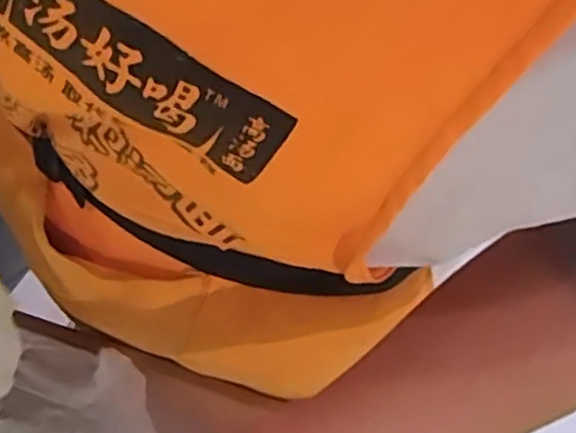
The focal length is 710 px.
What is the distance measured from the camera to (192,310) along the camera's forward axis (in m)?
0.424

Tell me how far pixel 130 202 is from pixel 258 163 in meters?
0.124

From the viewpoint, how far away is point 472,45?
195 mm

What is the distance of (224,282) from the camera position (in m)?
0.405

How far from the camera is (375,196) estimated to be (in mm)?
244

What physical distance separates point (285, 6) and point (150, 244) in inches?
9.02

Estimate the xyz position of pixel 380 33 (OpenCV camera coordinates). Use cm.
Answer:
(2.4, -5.0, 20.2)

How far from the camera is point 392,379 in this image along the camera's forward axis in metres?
0.333

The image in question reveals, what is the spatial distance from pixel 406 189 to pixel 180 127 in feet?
0.259

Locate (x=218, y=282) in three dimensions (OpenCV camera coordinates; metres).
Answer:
(-0.041, 0.038, 0.405)

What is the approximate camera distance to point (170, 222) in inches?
13.51

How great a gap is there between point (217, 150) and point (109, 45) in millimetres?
53

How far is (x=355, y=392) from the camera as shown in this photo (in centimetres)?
33.5

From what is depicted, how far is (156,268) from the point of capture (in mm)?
408

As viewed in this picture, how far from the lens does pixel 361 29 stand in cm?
20.3

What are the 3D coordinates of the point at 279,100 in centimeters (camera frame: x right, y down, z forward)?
(-0.4, -3.6, 22.6)
